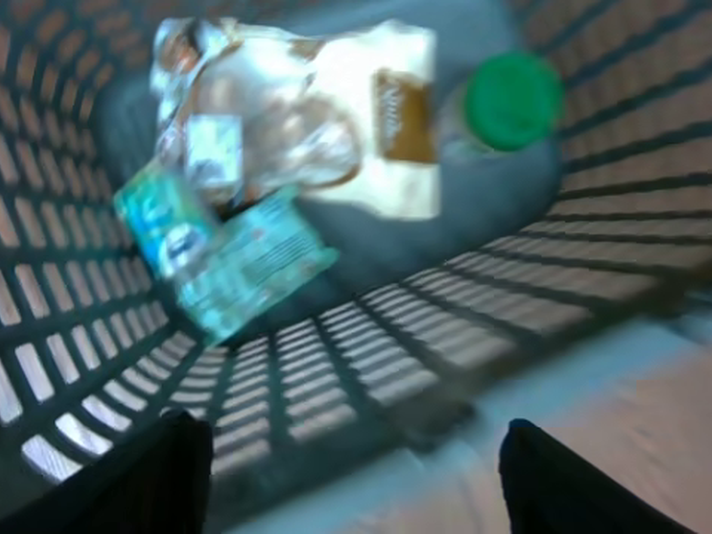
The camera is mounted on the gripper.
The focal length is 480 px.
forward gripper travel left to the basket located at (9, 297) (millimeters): 102
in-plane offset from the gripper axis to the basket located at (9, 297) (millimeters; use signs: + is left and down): 143, 26
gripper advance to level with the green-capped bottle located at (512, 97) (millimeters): 282
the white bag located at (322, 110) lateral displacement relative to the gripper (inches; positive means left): 0.9
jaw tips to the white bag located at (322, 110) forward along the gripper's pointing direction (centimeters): 31.1
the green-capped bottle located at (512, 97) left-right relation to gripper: right
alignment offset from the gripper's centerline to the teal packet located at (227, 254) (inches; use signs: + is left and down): 3.8, 3.2
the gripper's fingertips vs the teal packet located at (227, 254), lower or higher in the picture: lower
